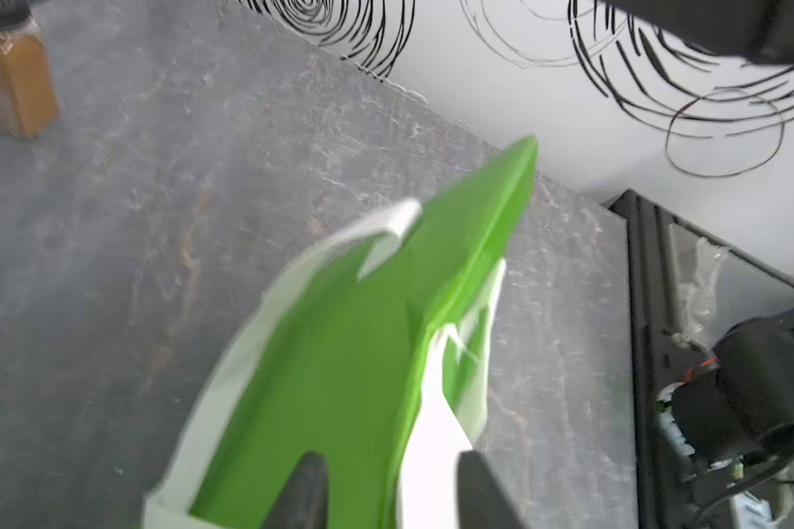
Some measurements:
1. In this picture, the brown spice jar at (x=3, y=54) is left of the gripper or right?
left
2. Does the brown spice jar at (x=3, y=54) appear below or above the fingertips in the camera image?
above
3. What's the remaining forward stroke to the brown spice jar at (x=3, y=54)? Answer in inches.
11.0
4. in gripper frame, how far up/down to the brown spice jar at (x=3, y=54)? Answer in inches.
1.3 up
